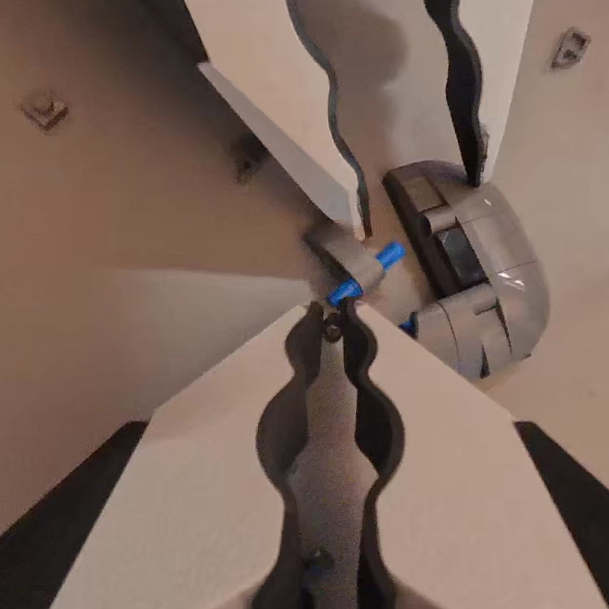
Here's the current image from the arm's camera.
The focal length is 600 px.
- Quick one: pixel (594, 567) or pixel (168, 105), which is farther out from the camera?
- pixel (168, 105)
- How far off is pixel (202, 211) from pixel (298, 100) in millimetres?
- about 47 millimetres
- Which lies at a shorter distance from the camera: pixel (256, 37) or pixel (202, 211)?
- pixel (256, 37)
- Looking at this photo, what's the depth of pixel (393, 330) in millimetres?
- about 118 millimetres
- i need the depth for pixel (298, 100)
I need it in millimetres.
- about 135 millimetres
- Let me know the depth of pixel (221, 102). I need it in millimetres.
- about 178 millimetres
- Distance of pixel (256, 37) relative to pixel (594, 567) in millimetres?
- about 111 millimetres
